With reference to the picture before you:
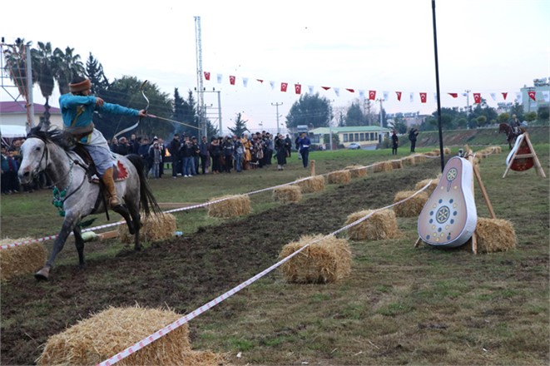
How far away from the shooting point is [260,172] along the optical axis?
32.9m

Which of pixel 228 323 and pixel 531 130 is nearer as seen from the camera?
pixel 228 323

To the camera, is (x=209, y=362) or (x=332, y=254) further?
(x=332, y=254)

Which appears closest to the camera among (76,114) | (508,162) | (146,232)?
(76,114)

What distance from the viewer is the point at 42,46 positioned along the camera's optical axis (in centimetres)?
5341

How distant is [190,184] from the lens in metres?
25.6

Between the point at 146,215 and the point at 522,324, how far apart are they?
729 cm

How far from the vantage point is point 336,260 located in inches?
309

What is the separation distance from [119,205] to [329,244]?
12.5 ft

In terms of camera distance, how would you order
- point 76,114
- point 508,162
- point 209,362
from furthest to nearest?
point 508,162, point 76,114, point 209,362

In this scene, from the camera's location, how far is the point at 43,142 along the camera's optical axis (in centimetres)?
898

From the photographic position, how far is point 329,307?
22.1 ft

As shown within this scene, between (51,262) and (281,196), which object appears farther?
(281,196)

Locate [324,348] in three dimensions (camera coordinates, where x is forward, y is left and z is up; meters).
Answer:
(5.40, -0.42, -1.40)

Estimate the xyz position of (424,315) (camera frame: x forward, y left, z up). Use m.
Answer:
(6.20, -1.46, -1.29)

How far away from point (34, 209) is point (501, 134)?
56270 millimetres

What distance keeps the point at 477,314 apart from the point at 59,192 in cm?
620

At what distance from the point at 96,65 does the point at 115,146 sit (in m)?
46.0

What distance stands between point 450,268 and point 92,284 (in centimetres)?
471

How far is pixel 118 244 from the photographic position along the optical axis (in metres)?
11.7

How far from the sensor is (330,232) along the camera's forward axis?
1205 cm

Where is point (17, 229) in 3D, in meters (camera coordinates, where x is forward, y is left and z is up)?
(14.23, 5.77, -1.03)

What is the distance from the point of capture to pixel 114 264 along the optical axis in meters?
9.64
